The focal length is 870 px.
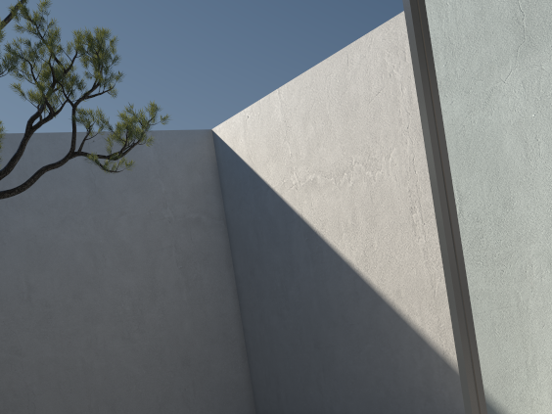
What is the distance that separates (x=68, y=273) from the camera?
7380 mm

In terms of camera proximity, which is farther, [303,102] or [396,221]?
[303,102]

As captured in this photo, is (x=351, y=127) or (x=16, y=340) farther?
(x=16, y=340)

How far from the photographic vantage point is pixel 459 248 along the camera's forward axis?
1.82 m

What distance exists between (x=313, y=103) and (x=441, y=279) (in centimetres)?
190

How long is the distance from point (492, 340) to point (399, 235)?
4.20m

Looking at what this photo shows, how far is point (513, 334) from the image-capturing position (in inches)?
73.6

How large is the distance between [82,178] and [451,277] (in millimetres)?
6178

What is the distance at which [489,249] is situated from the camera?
1.88 meters

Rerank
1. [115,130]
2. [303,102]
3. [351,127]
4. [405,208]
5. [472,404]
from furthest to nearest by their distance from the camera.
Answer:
[303,102] → [351,127] → [405,208] → [115,130] → [472,404]

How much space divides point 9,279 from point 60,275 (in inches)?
16.6

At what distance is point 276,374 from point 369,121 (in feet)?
8.43

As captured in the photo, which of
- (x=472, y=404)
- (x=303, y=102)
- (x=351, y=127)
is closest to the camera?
(x=472, y=404)

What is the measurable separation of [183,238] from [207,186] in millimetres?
566

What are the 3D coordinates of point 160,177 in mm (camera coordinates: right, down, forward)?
(-1048, -257, 7982)

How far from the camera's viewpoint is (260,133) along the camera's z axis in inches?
298

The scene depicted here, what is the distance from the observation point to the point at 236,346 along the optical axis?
803cm

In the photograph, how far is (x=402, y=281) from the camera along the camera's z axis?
6018 millimetres

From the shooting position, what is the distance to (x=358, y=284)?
6465 mm

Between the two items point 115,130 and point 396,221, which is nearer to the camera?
point 115,130

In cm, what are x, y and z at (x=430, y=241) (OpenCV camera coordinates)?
(102, 23, 575)

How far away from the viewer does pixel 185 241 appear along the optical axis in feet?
26.2

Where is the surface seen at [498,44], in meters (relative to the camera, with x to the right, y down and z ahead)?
(0.50, -0.36, 2.00)
